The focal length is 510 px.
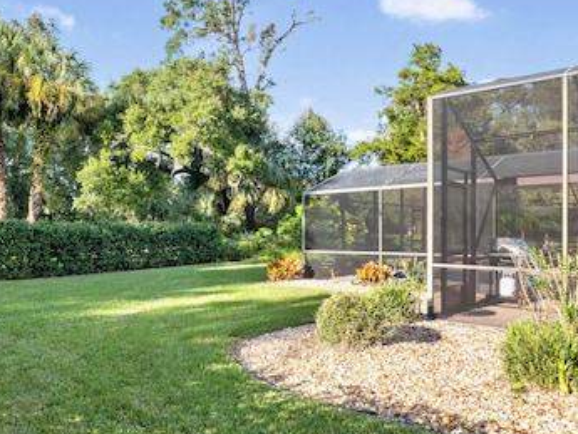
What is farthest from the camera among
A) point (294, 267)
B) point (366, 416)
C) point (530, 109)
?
point (294, 267)

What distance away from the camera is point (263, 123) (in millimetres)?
22973

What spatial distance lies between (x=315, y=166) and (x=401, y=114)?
208 inches

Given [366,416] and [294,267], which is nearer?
[366,416]

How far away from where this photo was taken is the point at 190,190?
72.3 feet

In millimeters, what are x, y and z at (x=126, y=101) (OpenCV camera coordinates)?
(-6942, -4908, 21012)

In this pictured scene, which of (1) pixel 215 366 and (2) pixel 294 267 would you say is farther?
(2) pixel 294 267

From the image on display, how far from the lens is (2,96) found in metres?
13.8

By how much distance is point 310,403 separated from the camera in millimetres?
3835

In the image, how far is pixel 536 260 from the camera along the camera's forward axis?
224 inches

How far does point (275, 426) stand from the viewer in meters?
3.33

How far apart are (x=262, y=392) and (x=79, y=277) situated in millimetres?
10497

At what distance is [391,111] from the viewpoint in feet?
78.3

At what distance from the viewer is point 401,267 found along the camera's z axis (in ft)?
35.7

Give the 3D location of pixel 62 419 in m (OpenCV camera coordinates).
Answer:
(-1.55, 1.39, 3.30)

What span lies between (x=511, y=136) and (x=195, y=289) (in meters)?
6.31

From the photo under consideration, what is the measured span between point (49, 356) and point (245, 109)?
57.4 feet

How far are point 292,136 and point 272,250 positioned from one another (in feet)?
41.4

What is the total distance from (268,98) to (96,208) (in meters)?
9.33

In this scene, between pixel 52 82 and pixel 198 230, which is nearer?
pixel 52 82

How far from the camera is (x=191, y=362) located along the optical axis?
188 inches

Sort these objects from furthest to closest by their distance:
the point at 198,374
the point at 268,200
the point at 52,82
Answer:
the point at 268,200
the point at 52,82
the point at 198,374

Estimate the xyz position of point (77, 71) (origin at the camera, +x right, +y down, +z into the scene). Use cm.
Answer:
(-710, -489, 1643)
